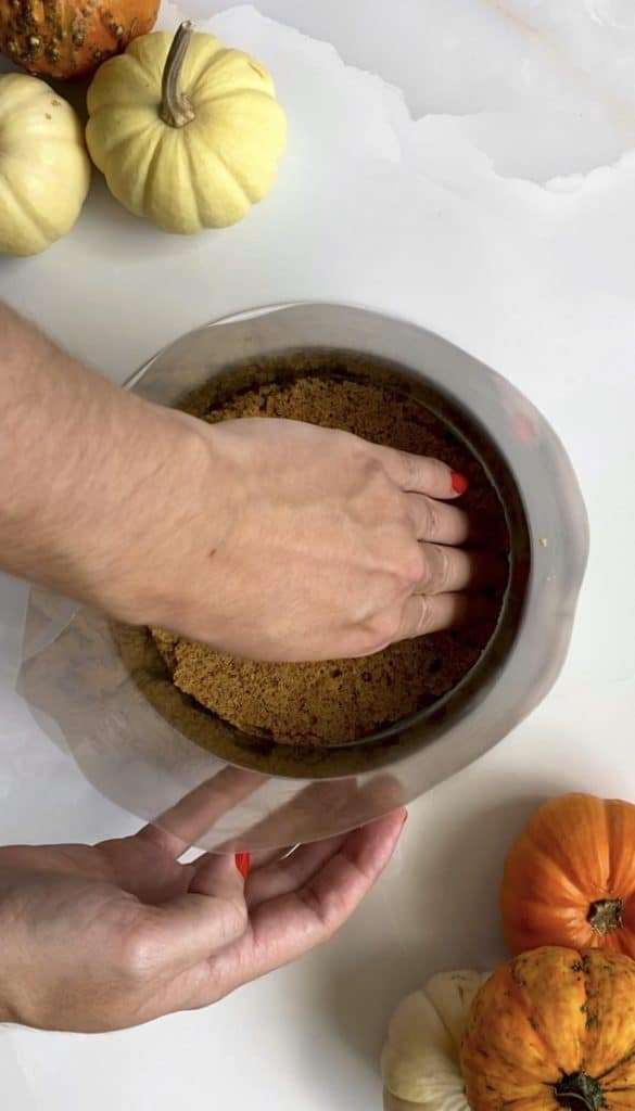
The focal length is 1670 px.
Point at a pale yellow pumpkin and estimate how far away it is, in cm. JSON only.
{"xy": [186, 130], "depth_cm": 71.7}
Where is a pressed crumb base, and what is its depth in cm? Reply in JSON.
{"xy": [338, 682], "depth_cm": 70.4}
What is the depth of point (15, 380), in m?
0.549
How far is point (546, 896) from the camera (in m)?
0.716
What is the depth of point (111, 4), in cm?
70.6
